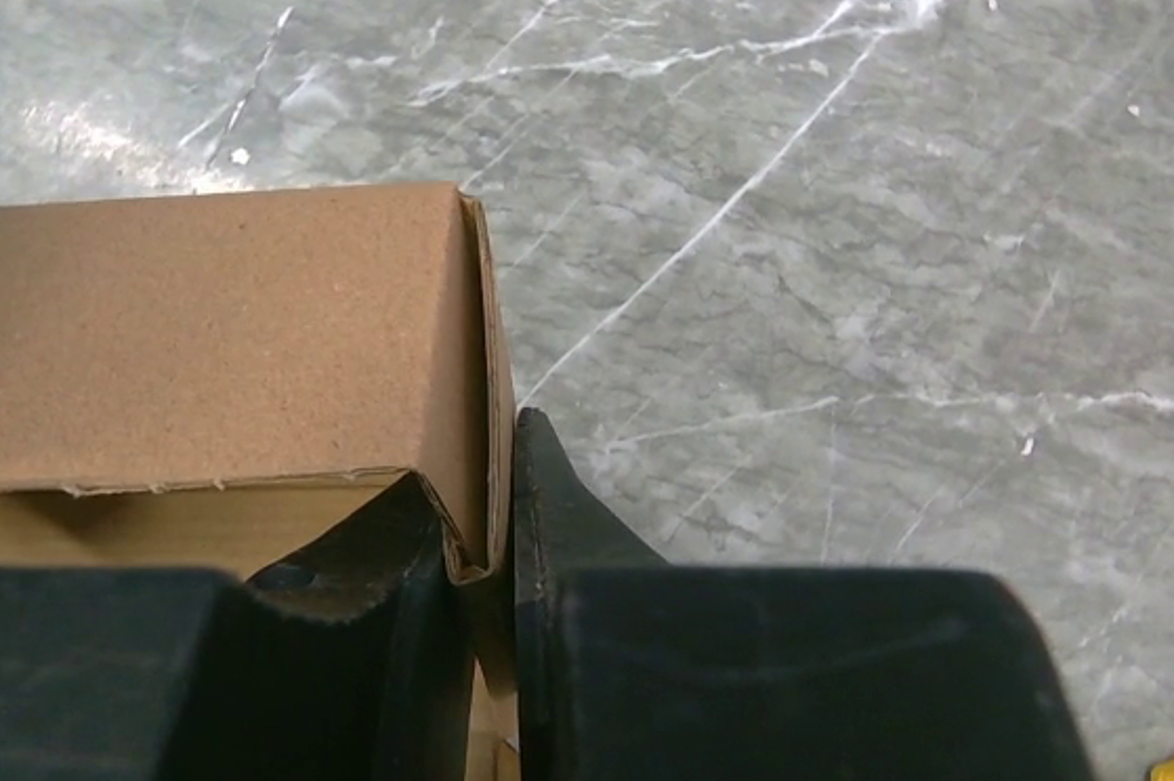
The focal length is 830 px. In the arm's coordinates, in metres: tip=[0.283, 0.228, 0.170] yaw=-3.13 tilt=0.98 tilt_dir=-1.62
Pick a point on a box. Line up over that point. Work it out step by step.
Box: pixel (158, 332)
Going straight down, the gripper lands at: (483, 421)
Error right in the image ≈ -0.041 m
Error up in the image ≈ 0.011 m
Image right, in the arm's axes = (cos(yaw), sin(yaw)) = (cos(-3.13), sin(-3.13)) = (-1.000, -0.012)
Image up, in the arm's axes = (-sin(yaw), cos(yaw)) = (0.012, -1.000)
Move = error right × image right + error up × image up = -0.041 × (-1.000, -0.012) + 0.011 × (0.012, -1.000) = (0.041, -0.011) m
New position = tip + move = (0.283, 0.228) + (0.041, -0.011) = (0.324, 0.217) m
Length of the move = √(0.041² + (-0.011)²) = 0.042 m
Already lined up (within 0.02 m)? 0.042 ≥ 0.02, so no
